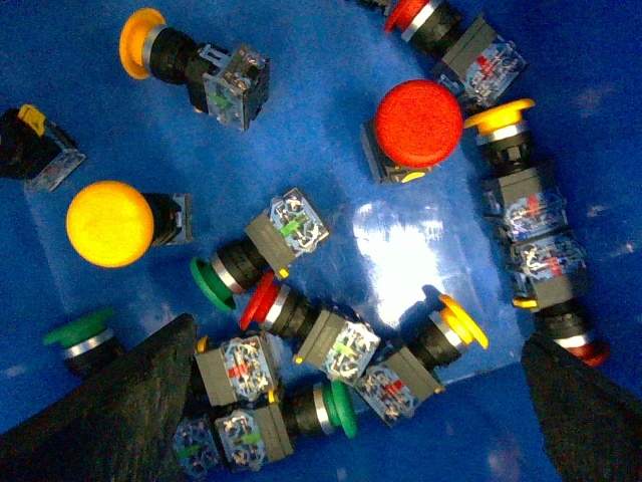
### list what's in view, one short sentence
Push-button switches with coloured caps and grey-and-black bodies, a blue surface, and two dark gripper fingers.

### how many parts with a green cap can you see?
Three parts with a green cap are visible.

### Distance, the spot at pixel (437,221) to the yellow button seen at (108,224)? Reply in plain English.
7.1 in

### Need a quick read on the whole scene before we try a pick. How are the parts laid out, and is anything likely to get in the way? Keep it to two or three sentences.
Parts are scattered at random angles on a blue surface, some on their own and others bunched together, mostly toward the bottom. A bright glare patch sits near the middle right. Dark gripper fingers cover parts of the lower left and lower right.

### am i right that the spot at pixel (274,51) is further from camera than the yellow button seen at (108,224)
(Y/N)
Y

